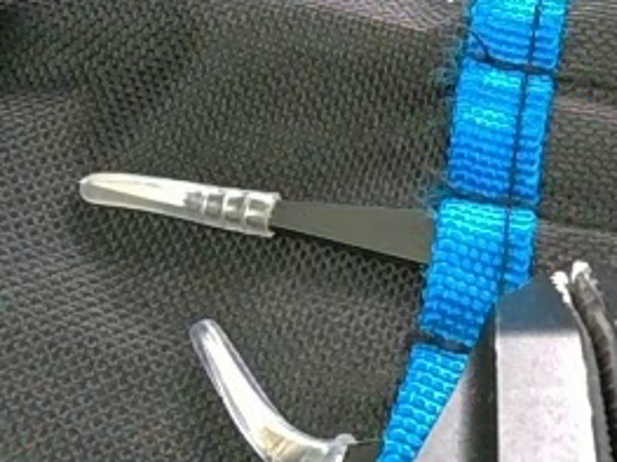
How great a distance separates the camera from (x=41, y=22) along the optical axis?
0.407 feet

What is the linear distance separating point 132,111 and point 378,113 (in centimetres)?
2.9

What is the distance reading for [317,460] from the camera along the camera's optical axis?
0.285ft

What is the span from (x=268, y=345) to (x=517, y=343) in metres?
0.05

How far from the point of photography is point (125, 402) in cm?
10.5

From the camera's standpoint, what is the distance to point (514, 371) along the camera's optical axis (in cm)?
6.7

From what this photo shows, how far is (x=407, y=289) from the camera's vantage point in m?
0.11

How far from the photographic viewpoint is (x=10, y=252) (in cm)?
11.3

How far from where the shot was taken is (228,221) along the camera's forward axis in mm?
110

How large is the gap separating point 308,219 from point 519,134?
2.6cm

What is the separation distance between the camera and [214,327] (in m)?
0.12

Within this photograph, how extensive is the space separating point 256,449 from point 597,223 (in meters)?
0.04

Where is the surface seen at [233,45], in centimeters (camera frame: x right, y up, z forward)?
(-0.8, 2.1, 10.9)

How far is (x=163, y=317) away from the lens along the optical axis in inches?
4.59

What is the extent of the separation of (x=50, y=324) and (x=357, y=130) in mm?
41

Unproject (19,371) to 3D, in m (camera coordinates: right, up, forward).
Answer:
(-0.031, -0.015, 0.107)

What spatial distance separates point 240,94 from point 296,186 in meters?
0.01

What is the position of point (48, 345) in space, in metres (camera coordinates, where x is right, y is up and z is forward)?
(-0.029, -0.013, 0.109)
